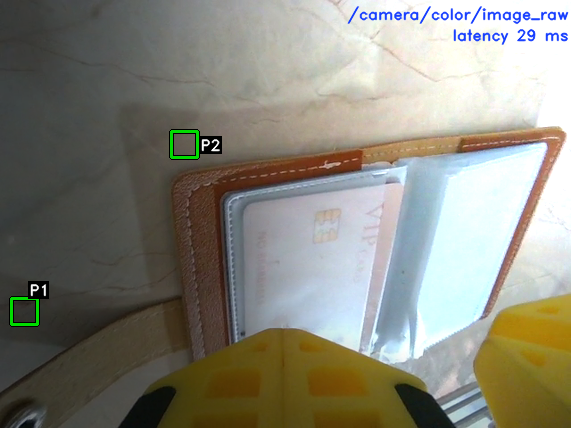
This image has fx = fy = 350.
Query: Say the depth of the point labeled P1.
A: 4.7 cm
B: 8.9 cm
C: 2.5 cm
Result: B
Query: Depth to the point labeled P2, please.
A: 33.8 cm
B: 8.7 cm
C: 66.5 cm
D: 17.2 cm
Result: B
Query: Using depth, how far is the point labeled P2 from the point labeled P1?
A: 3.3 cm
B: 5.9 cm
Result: B
